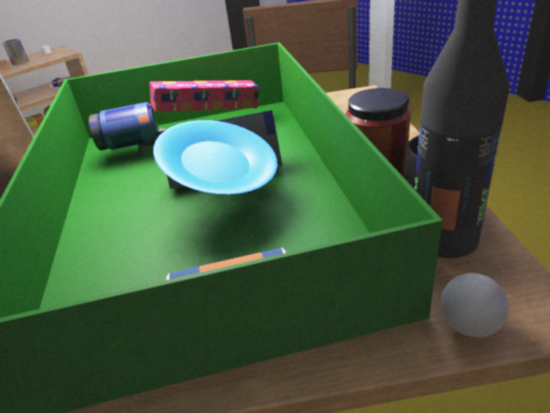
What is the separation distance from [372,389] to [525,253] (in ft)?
0.805

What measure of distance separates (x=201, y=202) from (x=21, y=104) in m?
1.631

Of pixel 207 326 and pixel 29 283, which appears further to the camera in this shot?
pixel 29 283

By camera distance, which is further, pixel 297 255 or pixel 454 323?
pixel 454 323

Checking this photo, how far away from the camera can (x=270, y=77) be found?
883mm

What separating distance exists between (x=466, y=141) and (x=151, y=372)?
1.160 ft

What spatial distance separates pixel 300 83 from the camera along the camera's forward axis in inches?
29.06

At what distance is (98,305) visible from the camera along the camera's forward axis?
0.338 meters

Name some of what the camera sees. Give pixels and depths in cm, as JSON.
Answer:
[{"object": "plate", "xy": [215, 157], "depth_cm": 60.2}, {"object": "ball", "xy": [474, 305], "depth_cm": 38.2}, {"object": "jar", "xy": [124, 126], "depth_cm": 73.3}, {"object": "box", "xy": [203, 95], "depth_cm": 76.7}]

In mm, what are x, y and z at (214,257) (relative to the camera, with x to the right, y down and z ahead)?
(-73, 62, 540)

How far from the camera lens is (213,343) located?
1.273 feet

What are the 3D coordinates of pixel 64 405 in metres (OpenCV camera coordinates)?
(-0.184, 0.174, 0.390)

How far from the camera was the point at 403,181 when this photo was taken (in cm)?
41.9

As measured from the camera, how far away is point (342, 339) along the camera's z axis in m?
0.424

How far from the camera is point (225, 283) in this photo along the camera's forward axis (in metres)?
0.353

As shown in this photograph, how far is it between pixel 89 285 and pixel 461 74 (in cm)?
45.3

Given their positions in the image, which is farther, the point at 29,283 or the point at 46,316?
the point at 29,283

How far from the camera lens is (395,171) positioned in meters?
0.435
